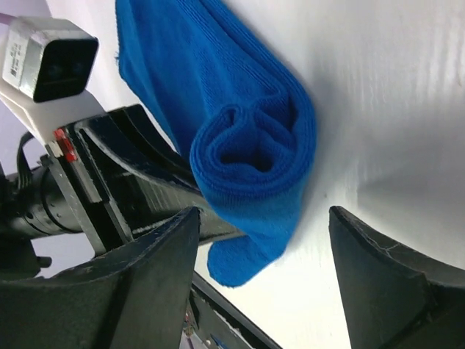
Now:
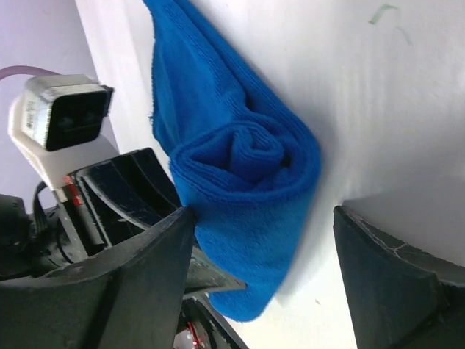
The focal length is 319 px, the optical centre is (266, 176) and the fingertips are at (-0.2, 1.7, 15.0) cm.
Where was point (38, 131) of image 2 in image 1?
[24, 79]
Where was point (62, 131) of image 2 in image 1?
[51, 81]
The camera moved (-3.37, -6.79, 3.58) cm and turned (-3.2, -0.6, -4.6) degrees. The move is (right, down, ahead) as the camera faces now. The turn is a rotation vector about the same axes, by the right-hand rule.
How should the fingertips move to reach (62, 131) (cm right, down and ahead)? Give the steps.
Same point in image 1: (51, 81)
Lens distortion: small
Corrected for the turn = (51, 81) rotated by (3.2, 0.6, 4.6) degrees = (61, 45)
Parallax in y = 45 - 131 = -86 px
Pixels from centre = 45 - 176 = -131 px
Depth = (focal length * move down - pixels from centre * move ahead) / parallax = (319 * (-6.79) - (-131) * 3.58) / (-86) = (-2166.01 - (-468.98)) / (-86) = -1697.03 / (-86) = 19.7 cm
Right of the camera = (x - centre x) * depth / focal length = (62 - 266) * 19.7 / 319 = -12.6 cm
Down from the camera = (y - centre y) * depth / focal length = (131 - 176) * 19.7 / 319 = -2.8 cm
Offset = (right, down, depth) - fingertips = (-12.6, -2.8, 19.7) - (-0.2, 1.7, 15.0) = (-12.4, -4.5, 4.7) cm
Between the fingers? no
